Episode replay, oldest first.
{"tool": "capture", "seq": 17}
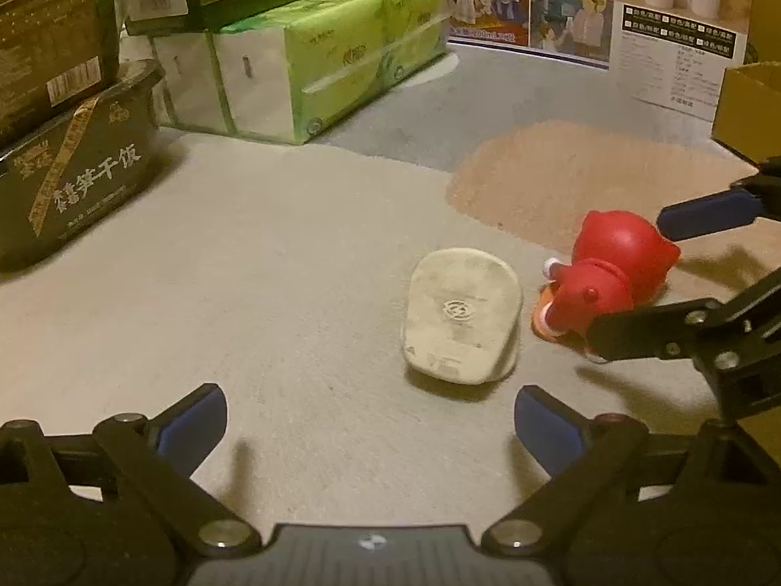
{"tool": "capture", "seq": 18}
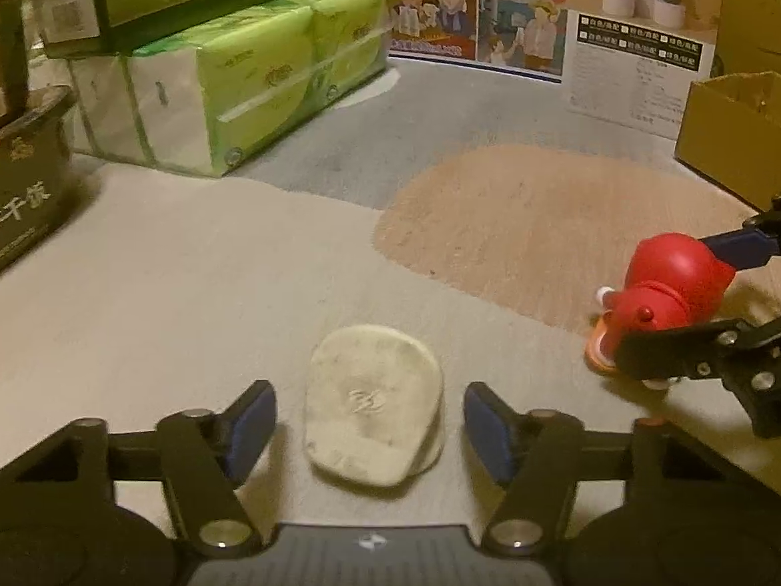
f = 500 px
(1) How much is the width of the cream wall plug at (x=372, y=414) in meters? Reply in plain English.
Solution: To fit around the cream wall plug at (x=372, y=414), the fingers should spread 0.043 m.
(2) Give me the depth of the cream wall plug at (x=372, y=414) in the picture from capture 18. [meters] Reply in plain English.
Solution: The cream wall plug at (x=372, y=414) in the picture from capture 18 lies at roughly 0.146 m from the camera.
